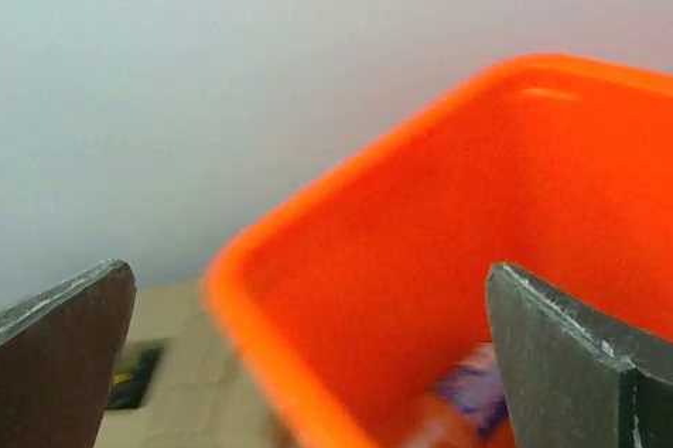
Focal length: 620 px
The lateral offset of the orange bin located at column 629, row 188 from the gripper fingertips is 8.2 in right.
Moving straight along its axis, the tool tip reaches the level of the orange bin located at column 629, row 188 after 7.6 in.
